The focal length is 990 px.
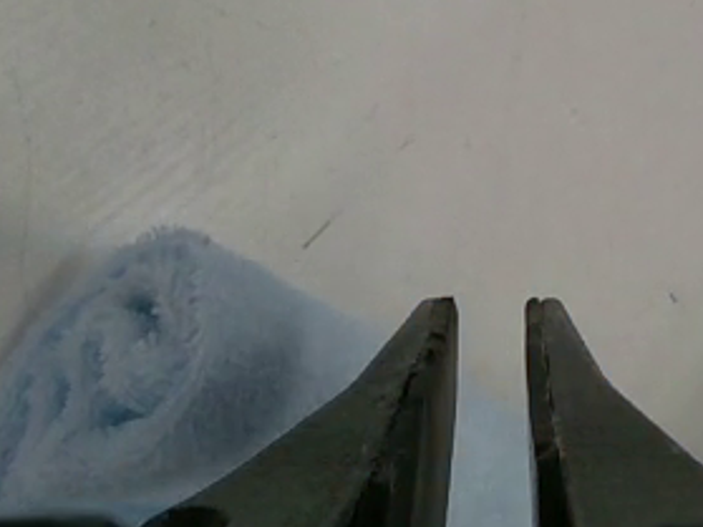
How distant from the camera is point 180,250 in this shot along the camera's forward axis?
19.9 cm

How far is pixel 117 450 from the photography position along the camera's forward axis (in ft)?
0.604

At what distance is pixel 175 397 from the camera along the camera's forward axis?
0.611 ft

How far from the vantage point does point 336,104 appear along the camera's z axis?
0.772 feet

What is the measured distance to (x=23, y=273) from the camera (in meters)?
0.198

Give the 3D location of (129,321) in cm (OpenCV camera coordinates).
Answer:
(-3.9, 1.0, 19.2)

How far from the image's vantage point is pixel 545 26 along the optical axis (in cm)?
27.6

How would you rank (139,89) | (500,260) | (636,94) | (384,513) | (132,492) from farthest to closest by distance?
(636,94)
(500,260)
(139,89)
(132,492)
(384,513)

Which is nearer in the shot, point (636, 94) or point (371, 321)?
point (371, 321)

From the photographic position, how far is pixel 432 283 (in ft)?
0.841

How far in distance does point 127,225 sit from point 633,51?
0.171m

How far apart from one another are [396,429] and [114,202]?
0.410 ft

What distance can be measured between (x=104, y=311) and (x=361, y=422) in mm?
106

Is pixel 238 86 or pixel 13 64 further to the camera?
pixel 238 86

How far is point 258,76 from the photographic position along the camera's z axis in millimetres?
223

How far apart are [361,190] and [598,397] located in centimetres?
14.6

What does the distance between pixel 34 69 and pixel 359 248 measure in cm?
8.3

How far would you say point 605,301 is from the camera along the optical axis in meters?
0.297

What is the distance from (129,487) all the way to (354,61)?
0.355ft

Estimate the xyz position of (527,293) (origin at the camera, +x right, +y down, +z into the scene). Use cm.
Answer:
(5.0, 0.9, 27.7)

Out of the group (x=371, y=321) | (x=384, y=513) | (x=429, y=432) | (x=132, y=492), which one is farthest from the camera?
(x=371, y=321)

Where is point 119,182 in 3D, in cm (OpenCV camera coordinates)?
(-4.5, -1.7, 20.7)
